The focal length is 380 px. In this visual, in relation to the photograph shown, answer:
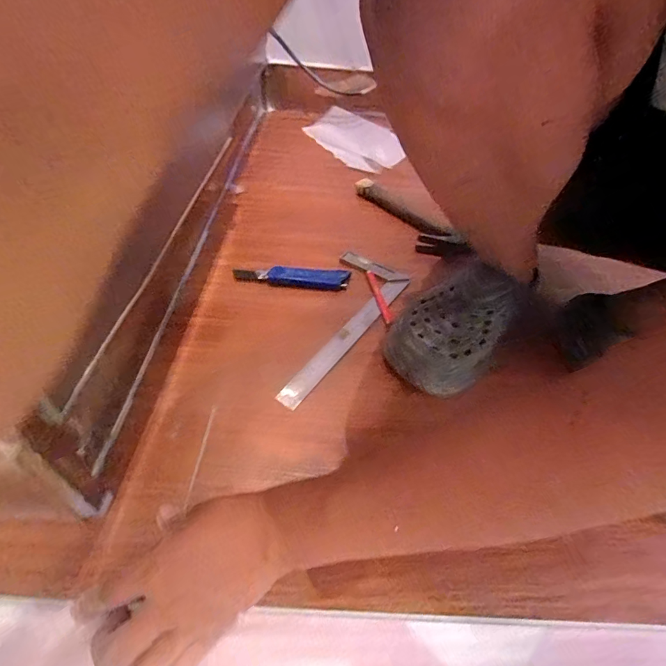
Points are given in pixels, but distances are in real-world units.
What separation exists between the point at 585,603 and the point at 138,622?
1.162ft

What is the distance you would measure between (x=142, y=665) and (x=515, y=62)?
0.438 m

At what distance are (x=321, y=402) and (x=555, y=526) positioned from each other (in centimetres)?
26.6

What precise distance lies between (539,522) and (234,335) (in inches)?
15.91

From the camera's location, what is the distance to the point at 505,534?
36.6 cm

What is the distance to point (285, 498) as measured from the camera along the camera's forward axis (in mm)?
283

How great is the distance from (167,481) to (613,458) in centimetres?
48.5

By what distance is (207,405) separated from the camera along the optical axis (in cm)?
42.7

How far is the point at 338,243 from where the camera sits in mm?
679

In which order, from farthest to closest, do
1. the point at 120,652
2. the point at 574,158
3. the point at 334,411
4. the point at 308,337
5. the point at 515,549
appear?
the point at 308,337 → the point at 334,411 → the point at 515,549 → the point at 574,158 → the point at 120,652

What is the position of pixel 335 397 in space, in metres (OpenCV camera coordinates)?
(0.003, 0.076, 0.451)

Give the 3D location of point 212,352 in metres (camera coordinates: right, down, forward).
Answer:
(-0.152, 0.025, 0.480)

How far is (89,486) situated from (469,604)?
0.355 metres

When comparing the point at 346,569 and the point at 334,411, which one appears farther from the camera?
the point at 334,411

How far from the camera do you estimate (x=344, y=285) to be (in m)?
0.586

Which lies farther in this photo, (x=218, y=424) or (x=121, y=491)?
(x=218, y=424)

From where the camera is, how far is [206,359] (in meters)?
0.472

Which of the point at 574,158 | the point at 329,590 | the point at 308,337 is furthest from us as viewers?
the point at 308,337

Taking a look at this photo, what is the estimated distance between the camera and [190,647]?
26.7 cm

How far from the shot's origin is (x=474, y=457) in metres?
0.443

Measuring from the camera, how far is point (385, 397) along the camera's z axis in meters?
0.456

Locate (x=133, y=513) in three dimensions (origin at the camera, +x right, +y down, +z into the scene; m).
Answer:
(-0.181, 0.164, 0.345)
